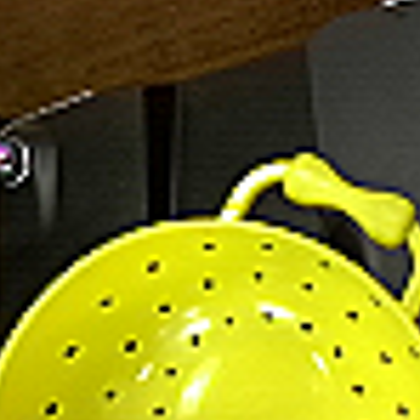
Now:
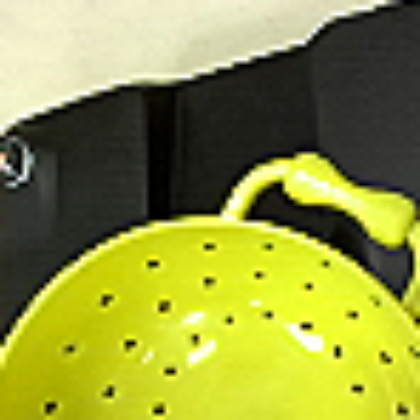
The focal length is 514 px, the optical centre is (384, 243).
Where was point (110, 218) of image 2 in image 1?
[110, 219]
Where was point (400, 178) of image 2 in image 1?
[397, 179]
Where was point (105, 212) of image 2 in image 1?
[104, 213]
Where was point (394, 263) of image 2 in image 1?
[393, 263]
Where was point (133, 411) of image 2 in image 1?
[134, 413]
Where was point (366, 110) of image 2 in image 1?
[364, 110]
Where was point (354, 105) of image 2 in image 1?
[353, 104]
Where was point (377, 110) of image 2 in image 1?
[376, 110]
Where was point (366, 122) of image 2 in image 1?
[364, 121]
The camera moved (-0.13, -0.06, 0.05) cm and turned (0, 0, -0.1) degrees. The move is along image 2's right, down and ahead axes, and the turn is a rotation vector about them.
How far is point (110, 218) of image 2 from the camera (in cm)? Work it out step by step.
Same point in image 1: (110, 219)
Lens distortion: small
Corrected for the turn = (110, 219) rotated by (0, 0, 0.1) degrees = (110, 219)
Disparity in y = 219 - 218 = 1 px, too small to triangulate
Depth ~ 53.4 cm
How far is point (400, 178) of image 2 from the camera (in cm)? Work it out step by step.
Same point in image 1: (397, 179)
Lens distortion: small
Corrected for the turn = (397, 179) rotated by (0, 0, 0.1) degrees = (397, 179)
Disparity in x = 397 - 400 = -3 px, too small to triangulate
Depth ~ 43.4 cm
